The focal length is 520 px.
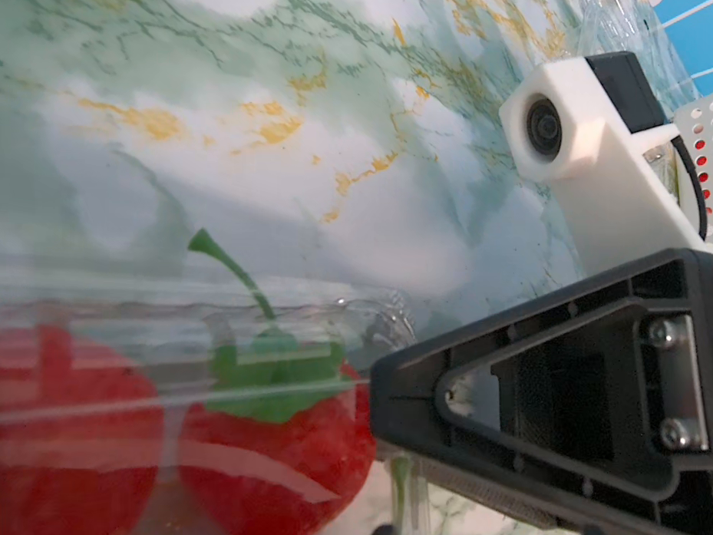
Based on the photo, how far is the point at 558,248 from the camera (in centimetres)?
24.8

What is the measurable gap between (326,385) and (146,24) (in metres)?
0.099

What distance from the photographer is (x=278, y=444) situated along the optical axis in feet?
0.464

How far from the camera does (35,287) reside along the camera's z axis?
0.121 m

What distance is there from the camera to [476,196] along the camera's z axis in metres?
0.214

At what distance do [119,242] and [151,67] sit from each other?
0.042m

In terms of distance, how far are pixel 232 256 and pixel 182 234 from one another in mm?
13

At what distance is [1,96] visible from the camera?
0.124m

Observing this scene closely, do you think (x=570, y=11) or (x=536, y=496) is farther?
(x=570, y=11)

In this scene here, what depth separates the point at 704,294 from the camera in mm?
108

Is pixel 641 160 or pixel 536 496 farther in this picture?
pixel 641 160

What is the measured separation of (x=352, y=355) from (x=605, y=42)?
0.953 feet

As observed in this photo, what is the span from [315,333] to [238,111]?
6.2 centimetres

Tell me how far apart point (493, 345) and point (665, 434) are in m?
0.044

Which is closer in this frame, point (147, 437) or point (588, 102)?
point (147, 437)

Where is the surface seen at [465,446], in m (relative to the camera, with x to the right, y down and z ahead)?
(0.024, 0.035, 0.107)

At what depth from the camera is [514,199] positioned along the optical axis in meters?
0.231

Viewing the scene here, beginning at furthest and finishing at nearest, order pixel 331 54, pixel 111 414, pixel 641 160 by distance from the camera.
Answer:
pixel 331 54, pixel 641 160, pixel 111 414

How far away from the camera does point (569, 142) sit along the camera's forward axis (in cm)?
15.4

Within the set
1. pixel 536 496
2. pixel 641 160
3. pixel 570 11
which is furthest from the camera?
pixel 570 11

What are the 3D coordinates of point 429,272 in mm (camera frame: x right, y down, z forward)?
(28, 2, 188)

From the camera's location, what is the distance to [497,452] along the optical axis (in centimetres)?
10.7

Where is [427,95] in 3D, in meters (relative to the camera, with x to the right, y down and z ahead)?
(0.030, -0.064, 0.204)
